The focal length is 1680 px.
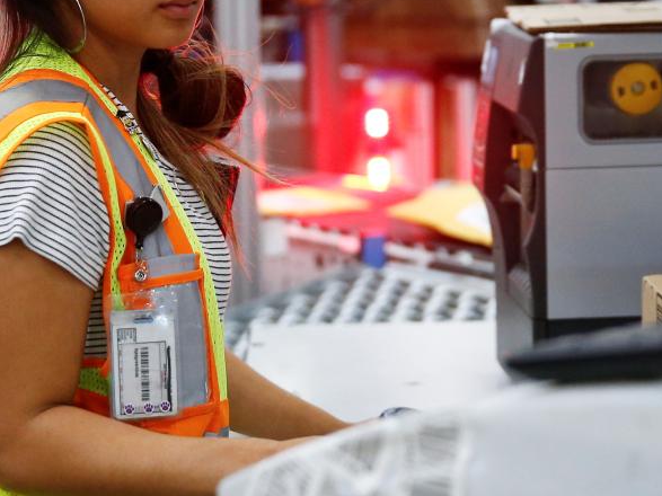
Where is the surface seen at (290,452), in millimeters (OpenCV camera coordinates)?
(-24, 121, 1012)

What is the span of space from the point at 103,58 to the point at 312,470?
26.1 inches

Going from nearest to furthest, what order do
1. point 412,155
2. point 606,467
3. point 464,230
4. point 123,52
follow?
point 606,467
point 123,52
point 464,230
point 412,155

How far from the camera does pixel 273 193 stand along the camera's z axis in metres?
4.15

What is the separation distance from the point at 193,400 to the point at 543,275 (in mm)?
793

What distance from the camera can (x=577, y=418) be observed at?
88 cm

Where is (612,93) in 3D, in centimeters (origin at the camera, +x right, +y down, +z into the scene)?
(37, -20, 216)

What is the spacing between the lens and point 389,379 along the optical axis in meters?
2.38

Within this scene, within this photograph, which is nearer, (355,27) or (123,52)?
(123,52)

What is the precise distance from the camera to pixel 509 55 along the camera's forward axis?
229 centimetres

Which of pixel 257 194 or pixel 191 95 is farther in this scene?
pixel 257 194

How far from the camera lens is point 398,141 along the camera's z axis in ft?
23.3

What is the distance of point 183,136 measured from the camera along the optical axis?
1.69 meters

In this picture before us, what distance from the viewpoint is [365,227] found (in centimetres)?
375

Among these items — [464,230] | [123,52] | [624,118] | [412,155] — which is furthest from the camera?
[412,155]

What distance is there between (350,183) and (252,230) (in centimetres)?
72

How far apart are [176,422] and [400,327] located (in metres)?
1.30

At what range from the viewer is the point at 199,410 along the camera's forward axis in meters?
1.51

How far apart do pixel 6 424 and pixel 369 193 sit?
2.92 metres

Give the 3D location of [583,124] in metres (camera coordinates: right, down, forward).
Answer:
(0.33, -0.16, 2.16)

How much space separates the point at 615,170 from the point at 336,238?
1611 mm

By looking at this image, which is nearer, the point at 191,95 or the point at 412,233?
the point at 191,95

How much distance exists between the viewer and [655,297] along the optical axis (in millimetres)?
1792
